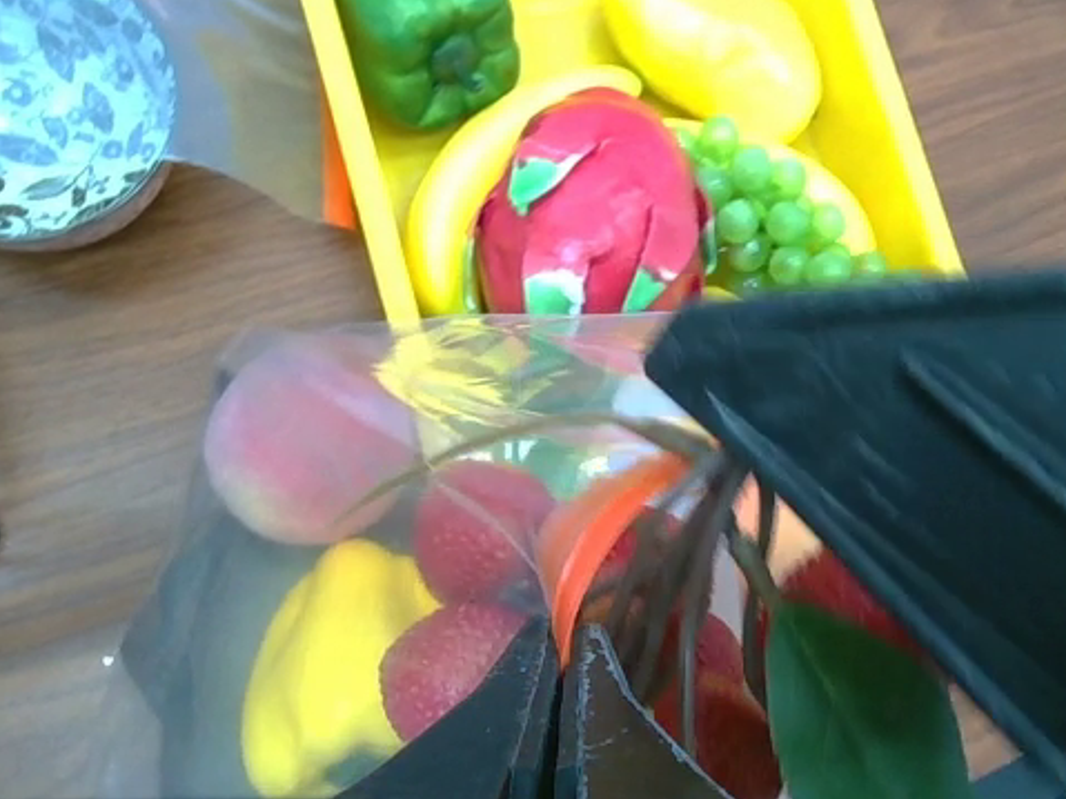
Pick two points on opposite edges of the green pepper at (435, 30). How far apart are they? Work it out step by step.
Actual span ≈ 6.6 cm
Opposite edges: (352, 48), (511, 14)
Span in pixels = √((511 − 352)² + (48 − 14)²) = 163 px
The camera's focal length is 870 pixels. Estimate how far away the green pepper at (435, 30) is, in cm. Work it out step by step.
Distance from the camera = focal length × actual span / span in pixels = 870 × 6.6 / 163 = 35.2 cm
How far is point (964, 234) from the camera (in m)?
0.46
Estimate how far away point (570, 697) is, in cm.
10.9
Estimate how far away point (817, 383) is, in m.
0.11
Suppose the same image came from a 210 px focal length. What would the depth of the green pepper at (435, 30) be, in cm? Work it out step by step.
Distance from the camera = focal length × actual span / span in pixels = 210 × 6.6 / 163 = 8.5 cm
